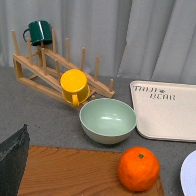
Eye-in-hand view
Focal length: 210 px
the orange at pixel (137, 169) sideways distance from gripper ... Right 6.4 centimeters
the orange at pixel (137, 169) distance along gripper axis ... 17.2 centimeters
